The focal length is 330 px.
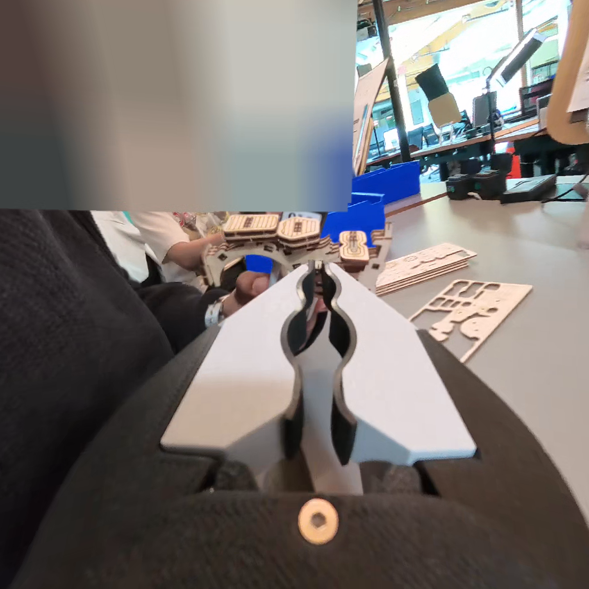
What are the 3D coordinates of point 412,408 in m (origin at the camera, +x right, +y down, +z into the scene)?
(0.026, 0.025, 0.070)

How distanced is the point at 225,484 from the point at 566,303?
0.37m

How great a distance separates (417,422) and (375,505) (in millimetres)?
22

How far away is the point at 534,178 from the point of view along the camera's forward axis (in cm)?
69.7

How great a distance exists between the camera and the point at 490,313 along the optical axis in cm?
32.2

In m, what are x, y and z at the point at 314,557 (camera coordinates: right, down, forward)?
(0.003, 0.037, 0.046)

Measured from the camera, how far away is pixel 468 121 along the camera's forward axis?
11.046 feet

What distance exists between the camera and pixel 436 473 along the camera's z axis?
0.06m

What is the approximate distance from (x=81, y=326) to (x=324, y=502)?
236mm

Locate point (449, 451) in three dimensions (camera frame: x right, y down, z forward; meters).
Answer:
(0.030, 0.030, 0.061)

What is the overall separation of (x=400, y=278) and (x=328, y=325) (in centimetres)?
12.9

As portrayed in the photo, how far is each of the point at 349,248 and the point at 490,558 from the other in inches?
4.70

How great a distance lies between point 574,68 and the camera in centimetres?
38.7

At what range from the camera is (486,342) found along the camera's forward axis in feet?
0.95

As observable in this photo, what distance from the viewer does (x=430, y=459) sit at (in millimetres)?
61

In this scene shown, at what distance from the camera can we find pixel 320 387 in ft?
1.03

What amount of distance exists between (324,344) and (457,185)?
2.202 ft

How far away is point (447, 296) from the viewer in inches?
15.09
